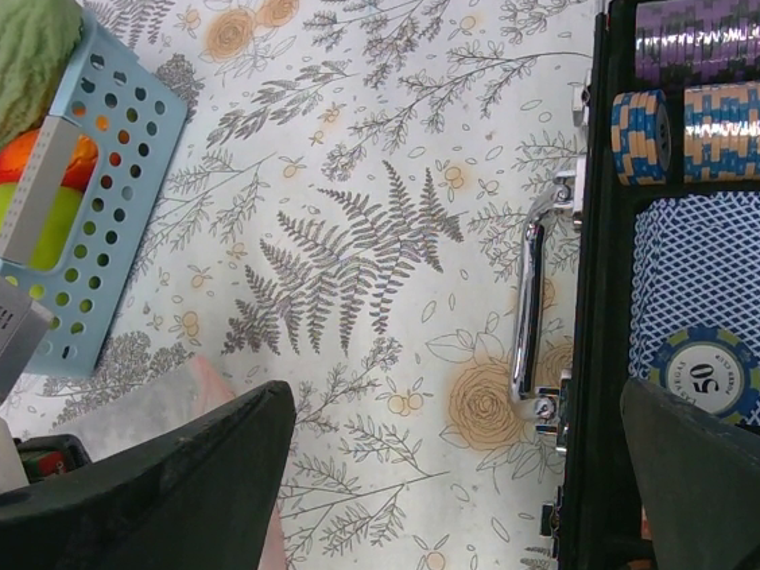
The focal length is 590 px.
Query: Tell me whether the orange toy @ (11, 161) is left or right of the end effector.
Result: Relative to the end effector, the orange toy @ (11, 161) falls on the left.
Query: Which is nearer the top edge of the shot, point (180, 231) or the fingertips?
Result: Point (180, 231) is closer to the top edge than the fingertips.
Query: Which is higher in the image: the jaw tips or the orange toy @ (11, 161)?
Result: The orange toy @ (11, 161) is higher in the image.
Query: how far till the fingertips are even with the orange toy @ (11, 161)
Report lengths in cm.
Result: In the pointing direction, the distance still to close between the jaws and the orange toy @ (11, 161) is 22 centimeters.
